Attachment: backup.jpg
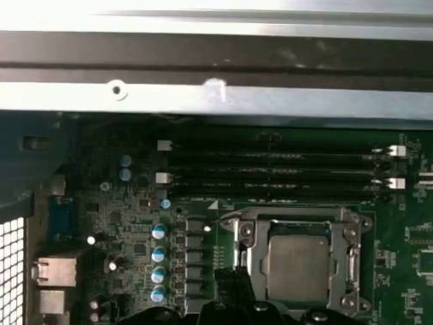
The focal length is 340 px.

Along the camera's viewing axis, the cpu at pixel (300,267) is 223 millimeters out.
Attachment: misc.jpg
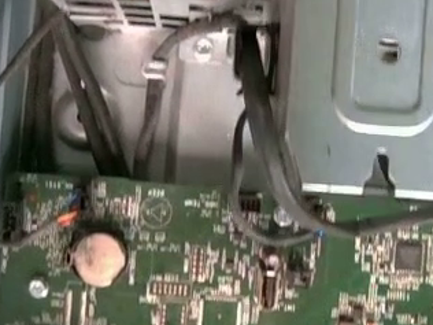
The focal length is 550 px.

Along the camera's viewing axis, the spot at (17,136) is 220 millimeters out.
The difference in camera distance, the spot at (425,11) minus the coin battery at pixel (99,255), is -74 millimeters.
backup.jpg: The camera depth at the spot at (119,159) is 226 millimeters.
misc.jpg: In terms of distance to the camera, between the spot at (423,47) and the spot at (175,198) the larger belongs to the spot at (175,198).
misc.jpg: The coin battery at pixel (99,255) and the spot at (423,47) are 138 millimeters apart.
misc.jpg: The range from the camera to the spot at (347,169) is 136 millimeters.
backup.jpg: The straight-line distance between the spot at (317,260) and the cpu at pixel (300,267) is 12 millimeters.
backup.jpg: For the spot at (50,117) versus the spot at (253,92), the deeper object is the spot at (50,117).
